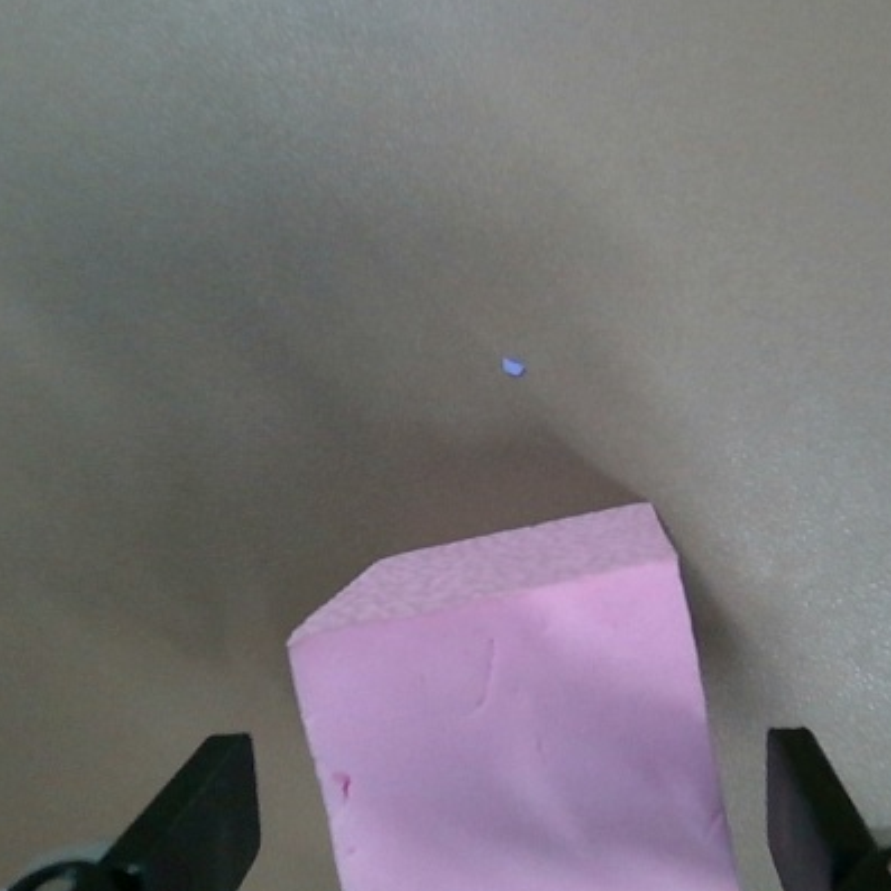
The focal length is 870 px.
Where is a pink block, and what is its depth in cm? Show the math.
Pixel: (503, 703)
Endpoints: (328, 807), (706, 728)
Size in the image = sqrt((706 - 328)**2 + (807 - 728)**2) = 386 px
Real size ~ 5.8 cm
Distance = focal length * real size / size in the image = 870 * 5.8 / 386 = 13.1 cm
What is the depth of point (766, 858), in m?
0.19
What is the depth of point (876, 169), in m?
0.18
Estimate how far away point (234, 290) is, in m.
0.19
